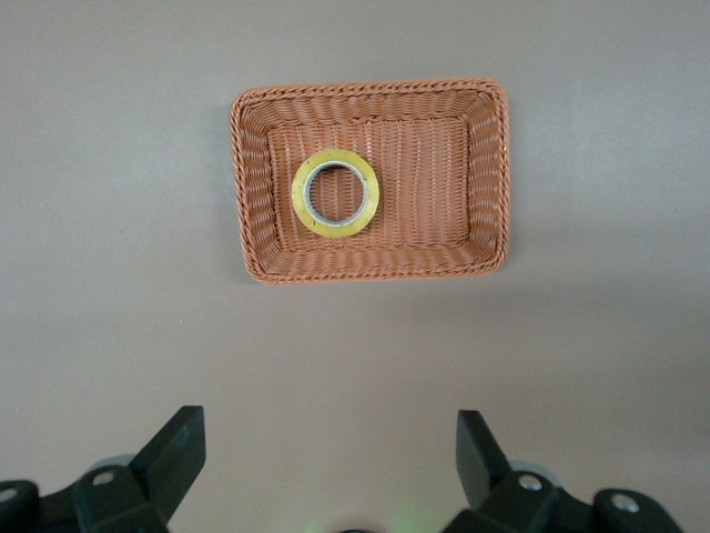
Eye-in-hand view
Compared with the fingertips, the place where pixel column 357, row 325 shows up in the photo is higher.
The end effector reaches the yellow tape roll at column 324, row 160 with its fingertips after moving 3.3 centimeters to the left, 16.7 centimeters up and 39.1 centimeters forward.
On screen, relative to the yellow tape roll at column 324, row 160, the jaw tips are lower.
